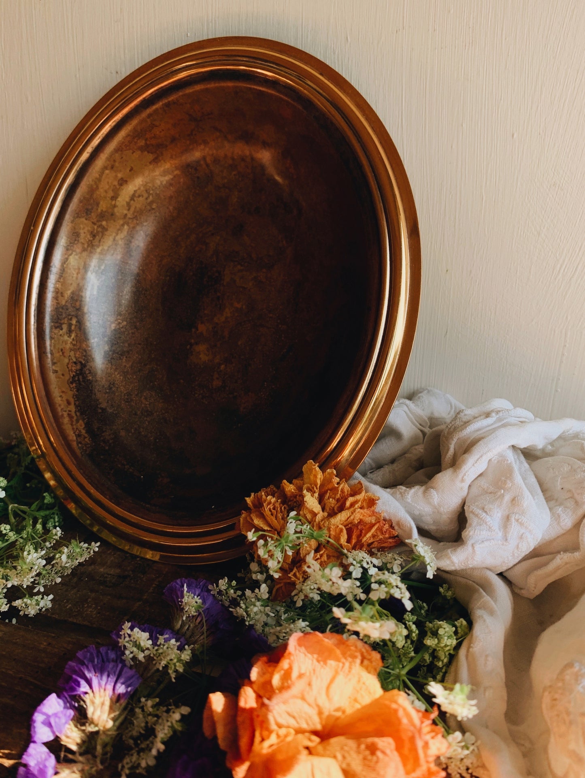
Judging by depth only, is the dried orange rose at (320, 514) nearer to the viewer than the oval copper tray at (211, 294)? yes
Please give distance of the purple dried flower at (98, 683) from the dried orange rose at (320, 514). 12.2 centimetres
Next, the distance between the orange flower petal at (320, 682) and the oval copper tray at (211, 294). 24.8 centimetres
Please compare the orange flower petal at (320, 682) and point (111, 204) and say which is nearer to the camera. the orange flower petal at (320, 682)
Check which of point (290, 444) and the purple dried flower at (98, 683) is farther from the camera. point (290, 444)
Checking: how far is point (37, 616) from my camera right now? 40.2 centimetres
